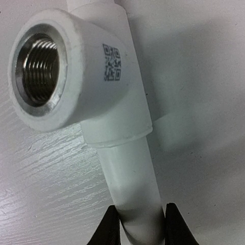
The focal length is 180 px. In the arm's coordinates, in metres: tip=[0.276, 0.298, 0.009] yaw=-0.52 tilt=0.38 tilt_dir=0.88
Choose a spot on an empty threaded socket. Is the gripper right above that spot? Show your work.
Empty threaded socket: pixel (36, 66)
Going straight down, the gripper lands at: (146, 210)
Gap right in the image: about -0.039 m
Gap up in the image: about 0.074 m
Image right, in the arm's axes = (cos(yaw), sin(yaw)) = (cos(-0.52), sin(-0.52)) = (0.868, -0.497)
Image up, in the arm's axes = (-sin(yaw), cos(yaw)) = (0.497, 0.868)
Move = gap right * image right + gap up * image up = -0.039 * (0.868, -0.497) + 0.074 * (0.497, 0.868) = (0.003, 0.084) m
New position = tip + move = (0.276, 0.298) + (0.003, 0.084) = (0.279, 0.382) m
Length of the move = sqrt(0.003^2 + 0.084^2) = 0.084 m
Lined up (within 0.02 m)? 0.084 >= 0.02, so no
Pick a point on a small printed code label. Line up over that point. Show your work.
Small printed code label: pixel (112, 62)
Going straight down, the gripper lands at: (146, 210)
Gap right in the image: about -0.013 m
Gap up in the image: about 0.073 m
Image right, in the arm's axes = (cos(yaw), sin(yaw)) = (cos(-0.52), sin(-0.52)) = (0.868, -0.497)
Image up, in the arm's axes = (-sin(yaw), cos(yaw)) = (0.497, 0.868)
Move = gap right * image right + gap up * image up = -0.013 * (0.868, -0.497) + 0.073 * (0.497, 0.868) = (0.025, 0.070) m
New position = tip + move = (0.276, 0.298) + (0.025, 0.070) = (0.301, 0.368) m
Length of the move = sqrt(0.025^2 + 0.070^2) = 0.074 m
Lined up to begin with (within 0.02 m)? 0.074 >= 0.02, so no
